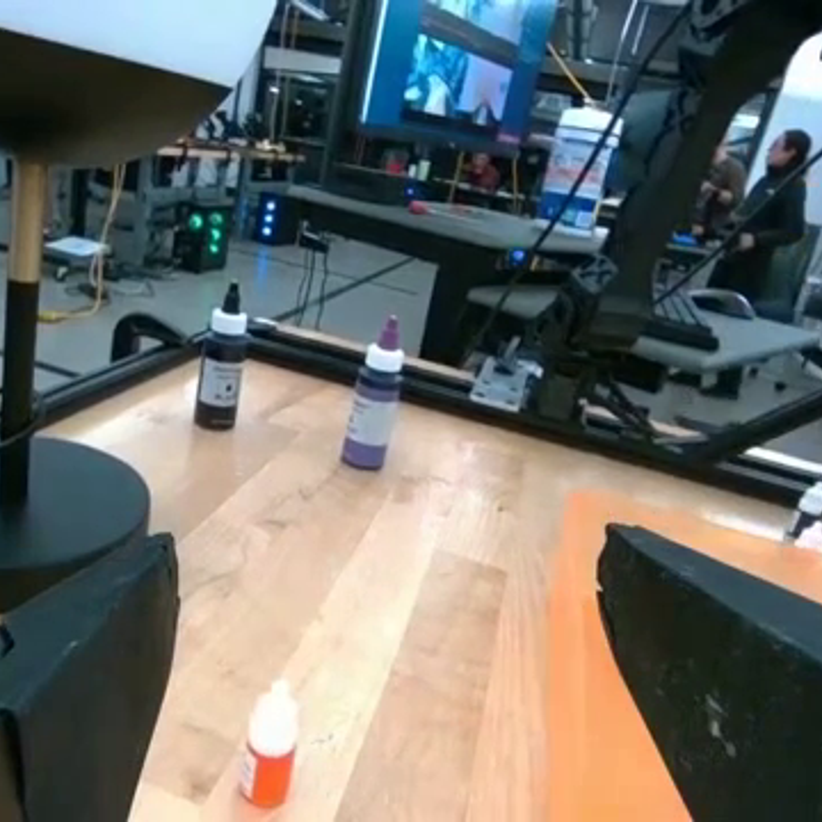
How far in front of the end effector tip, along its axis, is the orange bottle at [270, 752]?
117 mm or so.

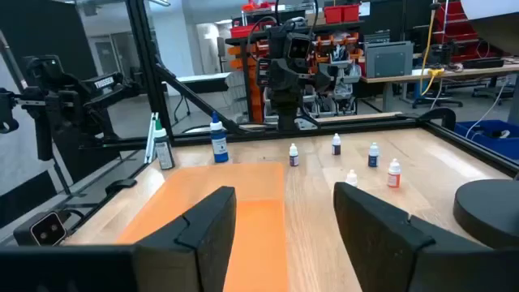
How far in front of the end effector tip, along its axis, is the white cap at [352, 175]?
281 mm or so.

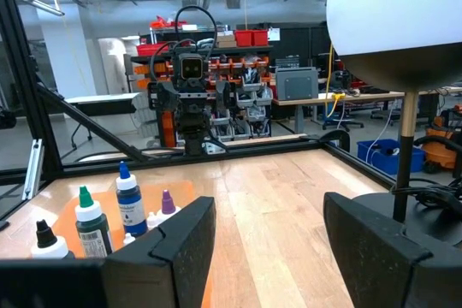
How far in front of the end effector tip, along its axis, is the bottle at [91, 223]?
167 mm or so.

